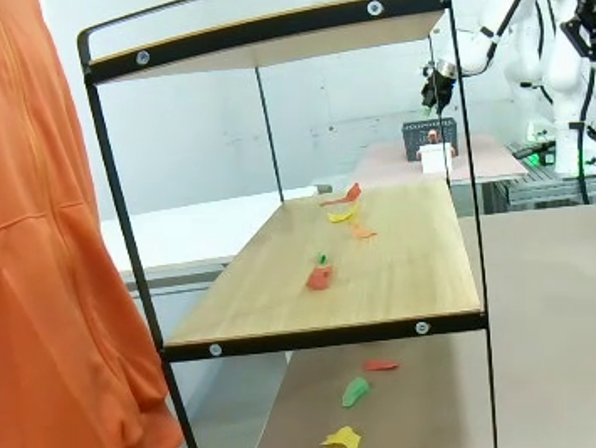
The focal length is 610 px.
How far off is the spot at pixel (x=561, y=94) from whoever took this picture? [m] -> about 1.87 metres
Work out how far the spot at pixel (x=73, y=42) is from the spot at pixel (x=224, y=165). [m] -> about 1.45 metres
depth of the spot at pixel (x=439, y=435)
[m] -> about 0.49 metres
